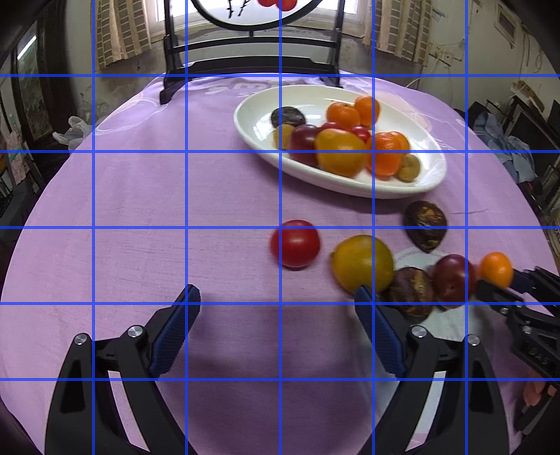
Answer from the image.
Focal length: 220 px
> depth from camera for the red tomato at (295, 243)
13 cm
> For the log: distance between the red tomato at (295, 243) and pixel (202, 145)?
17 cm
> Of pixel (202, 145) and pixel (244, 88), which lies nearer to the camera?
pixel (202, 145)
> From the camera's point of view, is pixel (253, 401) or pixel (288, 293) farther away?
pixel (288, 293)
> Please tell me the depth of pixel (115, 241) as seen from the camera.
14 cm
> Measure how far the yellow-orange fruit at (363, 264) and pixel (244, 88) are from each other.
38 cm
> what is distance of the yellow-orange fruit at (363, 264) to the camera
12 cm
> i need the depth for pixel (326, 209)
17 cm
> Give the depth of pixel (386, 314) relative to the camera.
8 cm
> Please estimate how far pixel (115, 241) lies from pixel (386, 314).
20 cm
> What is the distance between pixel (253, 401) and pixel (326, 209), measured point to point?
15 cm
